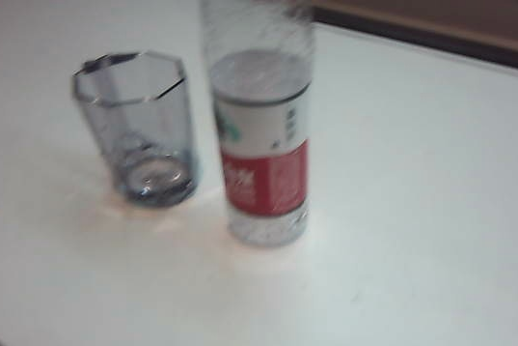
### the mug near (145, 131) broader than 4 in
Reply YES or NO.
NO

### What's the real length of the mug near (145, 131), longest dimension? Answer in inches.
4.6 in

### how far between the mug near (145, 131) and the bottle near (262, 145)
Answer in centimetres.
9.8 cm

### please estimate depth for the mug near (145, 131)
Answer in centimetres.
30.6 cm

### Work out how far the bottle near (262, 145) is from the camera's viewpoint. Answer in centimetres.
25.7 cm

